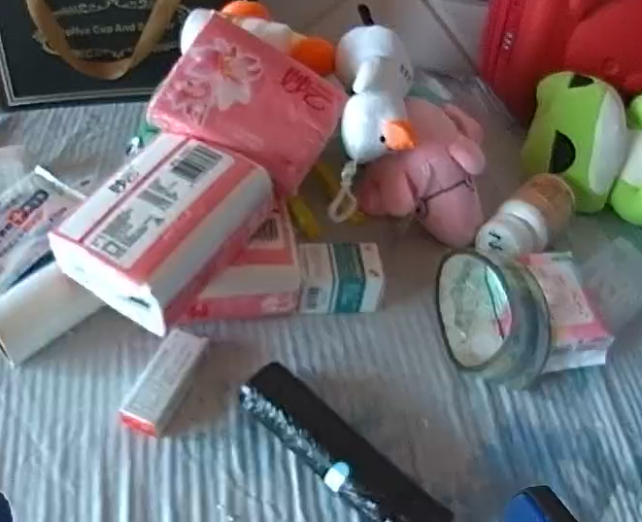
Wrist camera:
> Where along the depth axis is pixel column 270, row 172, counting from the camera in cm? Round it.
Approx. 40 centimetres.
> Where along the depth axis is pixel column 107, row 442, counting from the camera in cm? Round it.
Approx. 35 centimetres.
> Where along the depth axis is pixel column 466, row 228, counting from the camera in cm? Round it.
Approx. 47 centimetres.
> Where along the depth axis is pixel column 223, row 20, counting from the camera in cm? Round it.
Approx. 39 centimetres.
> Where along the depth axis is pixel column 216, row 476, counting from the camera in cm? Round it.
Approx. 34 centimetres.
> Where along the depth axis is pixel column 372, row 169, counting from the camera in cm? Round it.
Approx. 46 centimetres.
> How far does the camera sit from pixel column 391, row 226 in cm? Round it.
Approx. 51 centimetres.
